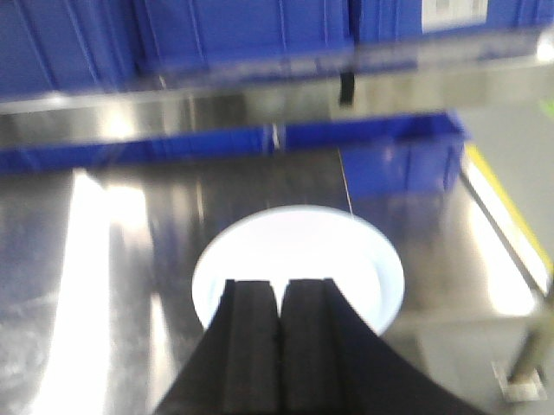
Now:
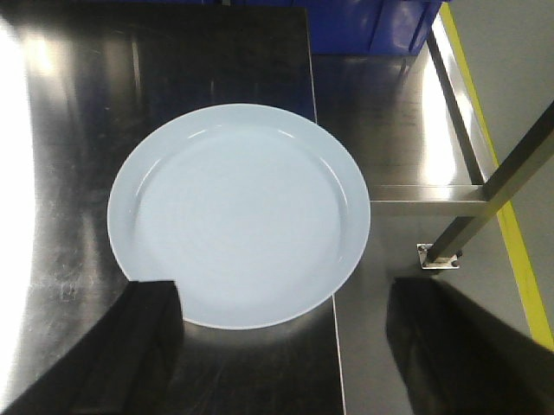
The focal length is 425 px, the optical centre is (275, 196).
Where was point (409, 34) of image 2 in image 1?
[440, 173]
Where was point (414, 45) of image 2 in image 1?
[447, 181]
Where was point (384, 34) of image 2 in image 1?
[418, 175]
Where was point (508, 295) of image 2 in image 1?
out of view
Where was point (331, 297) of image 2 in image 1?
hidden
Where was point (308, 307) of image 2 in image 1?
hidden
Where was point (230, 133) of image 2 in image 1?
[286, 233]
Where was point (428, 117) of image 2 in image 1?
[476, 241]
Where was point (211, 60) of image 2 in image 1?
[269, 189]
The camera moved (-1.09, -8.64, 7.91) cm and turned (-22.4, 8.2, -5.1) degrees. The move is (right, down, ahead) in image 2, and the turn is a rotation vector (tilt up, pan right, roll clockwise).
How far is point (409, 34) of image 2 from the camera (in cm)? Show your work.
Match in image 1: (440, 173)
Lens distortion: small
Corrected for the turn = (440, 173) rotated by (22.4, -8.2, 5.1) degrees = (394, 12)
Disparity in y = 12 - 34 = -22 px
Pixels from centre = 12 - 196 = -184 px
Depth = (focal length * move down - pixels from centre * move ahead) / disparity = (425 * (-8.64) - (-184) * 7.91) / (-22) = (-3672 - (-1455.44)) / (-22) = -2216.56 / (-22) = 100.8 cm
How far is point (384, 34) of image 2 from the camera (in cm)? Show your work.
Match in image 1: (418, 175)
Lens distortion: small
Corrected for the turn = (418, 175) rotated by (22.4, -8.2, 5.1) degrees = (372, 12)
Disparity in y = 12 - 34 = -22 px
Pixels from centre = 12 - 196 = -184 px
Depth = (focal length * move down - pixels from centre * move ahead) / disparity = (425 * (-8.64) - (-184) * 7.91) / (-22) = (-3672 - (-1455.44)) / (-22) = -2216.56 / (-22) = 100.8 cm
